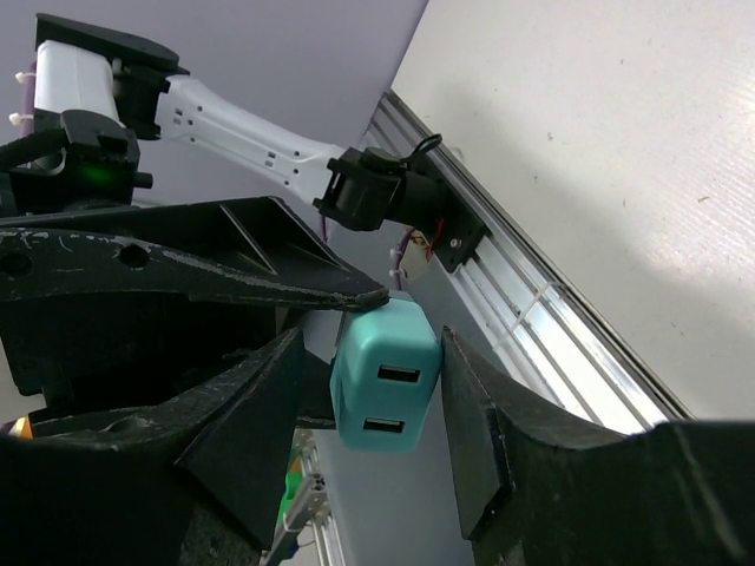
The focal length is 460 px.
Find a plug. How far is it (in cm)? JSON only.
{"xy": [380, 380], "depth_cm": 13.3}
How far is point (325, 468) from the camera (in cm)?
76.5
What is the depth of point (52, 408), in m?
0.17
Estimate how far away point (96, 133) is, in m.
0.27
